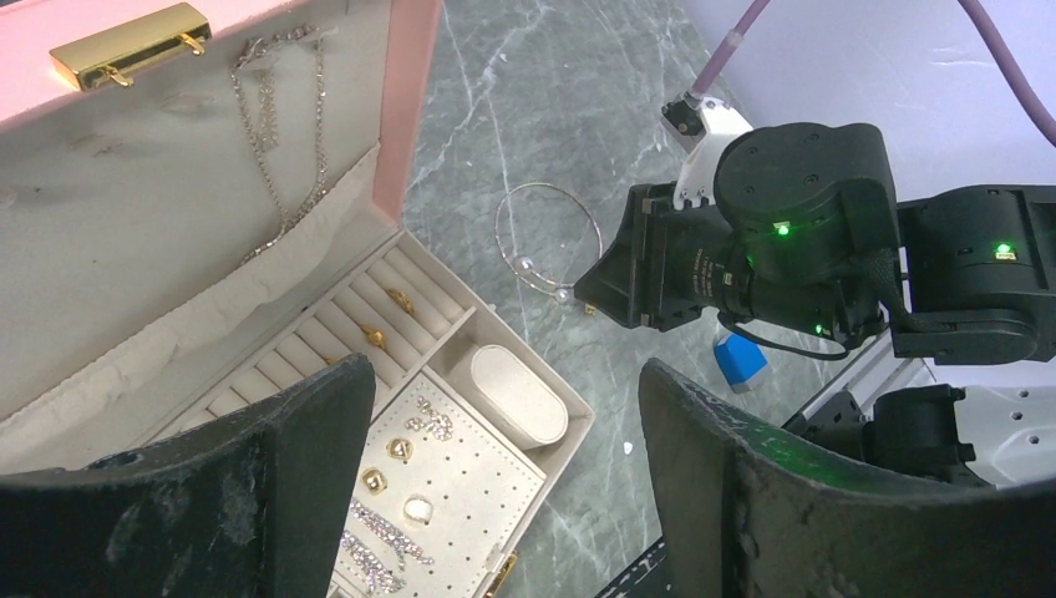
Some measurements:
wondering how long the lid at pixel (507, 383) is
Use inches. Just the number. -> 2.8
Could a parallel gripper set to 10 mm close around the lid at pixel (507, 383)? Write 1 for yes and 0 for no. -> 0
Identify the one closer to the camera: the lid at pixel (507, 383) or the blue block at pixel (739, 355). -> lid
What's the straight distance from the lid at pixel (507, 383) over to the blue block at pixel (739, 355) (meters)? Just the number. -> 0.291
